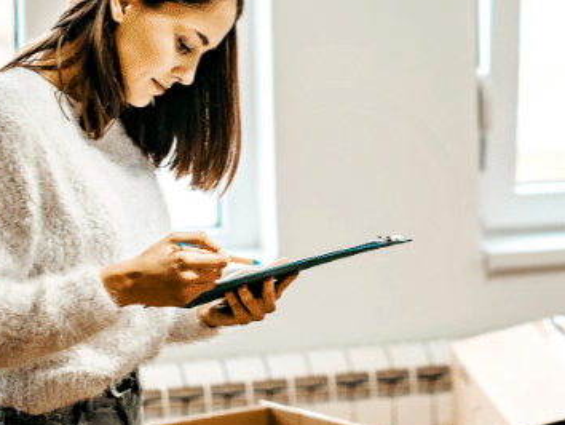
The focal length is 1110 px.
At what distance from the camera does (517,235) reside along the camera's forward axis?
246 centimetres

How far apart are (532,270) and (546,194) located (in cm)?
21

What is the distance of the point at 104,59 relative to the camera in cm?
122

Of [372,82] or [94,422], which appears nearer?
[94,422]

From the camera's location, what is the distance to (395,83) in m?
2.24

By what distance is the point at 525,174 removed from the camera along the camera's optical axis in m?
2.51

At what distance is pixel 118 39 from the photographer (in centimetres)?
125

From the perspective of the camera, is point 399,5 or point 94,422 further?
point 399,5

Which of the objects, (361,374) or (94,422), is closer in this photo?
(94,422)

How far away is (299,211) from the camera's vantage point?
7.30ft

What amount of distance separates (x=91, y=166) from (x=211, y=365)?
1012 millimetres

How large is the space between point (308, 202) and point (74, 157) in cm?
108

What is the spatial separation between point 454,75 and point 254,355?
70 centimetres

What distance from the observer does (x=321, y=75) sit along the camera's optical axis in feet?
7.26

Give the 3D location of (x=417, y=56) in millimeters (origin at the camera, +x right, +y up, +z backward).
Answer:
(274, 316, -2248)

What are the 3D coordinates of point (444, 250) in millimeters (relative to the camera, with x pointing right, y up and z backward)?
(337, -78, -2301)

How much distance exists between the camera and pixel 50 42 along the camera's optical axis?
1233 millimetres

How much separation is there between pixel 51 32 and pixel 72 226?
24cm

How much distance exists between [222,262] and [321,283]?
1.14m

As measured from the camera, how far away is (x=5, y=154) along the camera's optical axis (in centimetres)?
110

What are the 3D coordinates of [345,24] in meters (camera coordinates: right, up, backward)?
(0.13, 0.37, -2.21)
